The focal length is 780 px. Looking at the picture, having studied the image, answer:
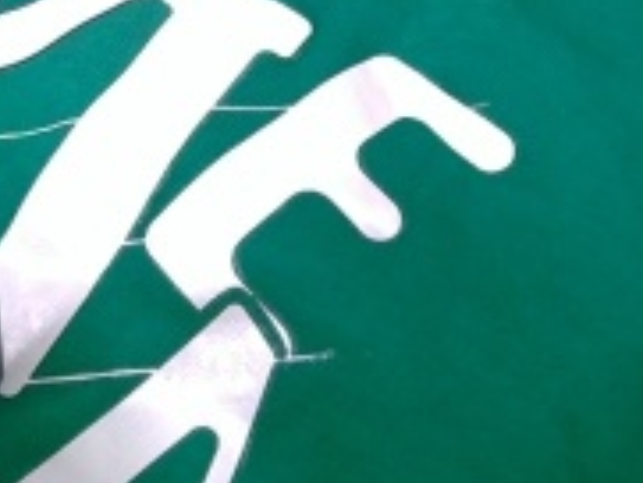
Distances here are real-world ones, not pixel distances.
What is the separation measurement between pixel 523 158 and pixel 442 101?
0.56 inches

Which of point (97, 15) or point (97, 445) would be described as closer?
point (97, 445)

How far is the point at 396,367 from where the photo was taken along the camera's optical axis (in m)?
0.096

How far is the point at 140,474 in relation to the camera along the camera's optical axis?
0.298ft

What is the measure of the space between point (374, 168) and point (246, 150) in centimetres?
1.8

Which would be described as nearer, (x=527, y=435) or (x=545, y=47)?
(x=527, y=435)

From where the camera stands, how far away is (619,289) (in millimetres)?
101

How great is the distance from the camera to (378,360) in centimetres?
9.7

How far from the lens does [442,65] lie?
11.4cm

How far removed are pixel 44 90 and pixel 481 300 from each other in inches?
2.70

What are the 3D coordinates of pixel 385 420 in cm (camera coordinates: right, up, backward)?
(0.7, -2.1, -9.4)

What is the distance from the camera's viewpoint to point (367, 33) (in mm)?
116

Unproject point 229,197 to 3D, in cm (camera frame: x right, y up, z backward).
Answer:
(-1.3, 0.6, -10.4)

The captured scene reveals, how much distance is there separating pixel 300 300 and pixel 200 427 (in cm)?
2.0

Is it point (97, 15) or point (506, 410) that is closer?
point (506, 410)

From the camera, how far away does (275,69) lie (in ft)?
0.370

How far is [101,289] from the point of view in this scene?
0.325 feet

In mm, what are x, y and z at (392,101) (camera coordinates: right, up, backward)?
(10, 20, -111)

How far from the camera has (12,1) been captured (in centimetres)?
11.7

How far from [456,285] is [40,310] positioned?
0.053 m

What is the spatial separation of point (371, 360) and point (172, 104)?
0.046 metres
